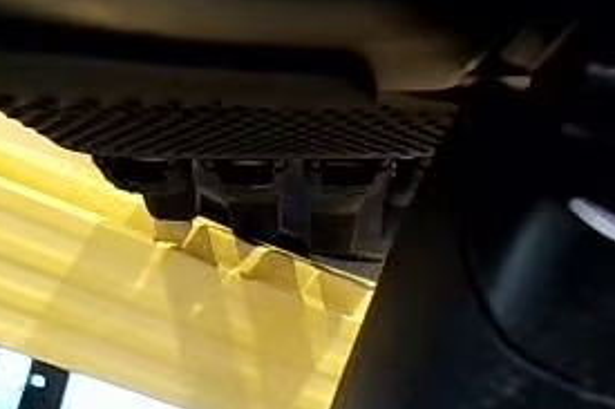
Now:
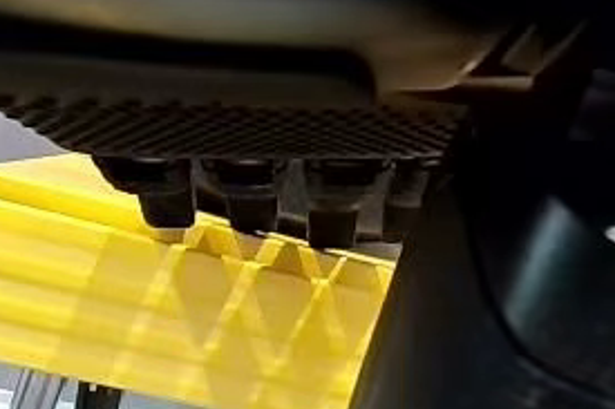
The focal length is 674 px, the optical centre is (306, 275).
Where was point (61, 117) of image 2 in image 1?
on the gripper
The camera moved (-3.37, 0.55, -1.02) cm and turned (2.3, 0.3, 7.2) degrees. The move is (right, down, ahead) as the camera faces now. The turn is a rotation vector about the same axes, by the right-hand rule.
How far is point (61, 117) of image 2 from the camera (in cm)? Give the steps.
Same point in image 1: it moves with the camera, so can't triangulate
Estimated depth ≈ 7.5 cm
